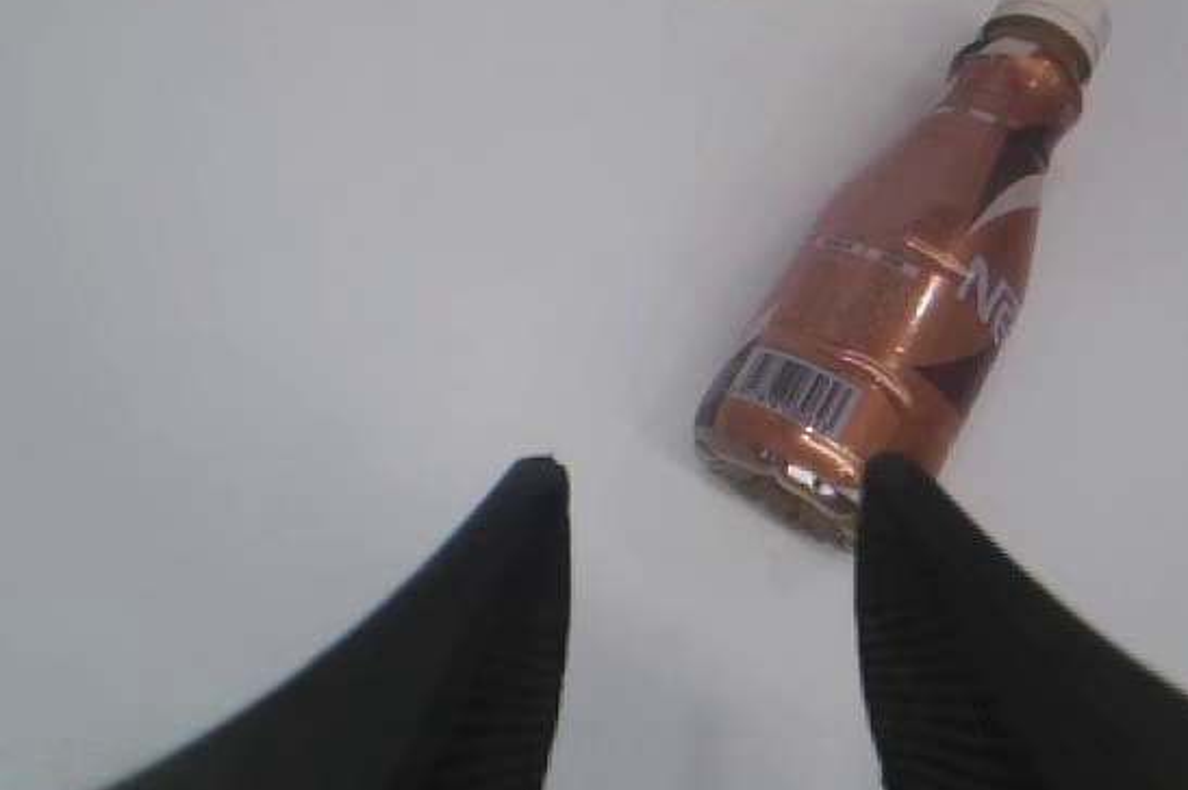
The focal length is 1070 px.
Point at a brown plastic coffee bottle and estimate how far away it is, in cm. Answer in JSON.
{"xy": [871, 350], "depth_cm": 23.9}
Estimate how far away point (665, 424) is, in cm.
28.7
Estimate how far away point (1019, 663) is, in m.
0.077
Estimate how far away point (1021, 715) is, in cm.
7.1
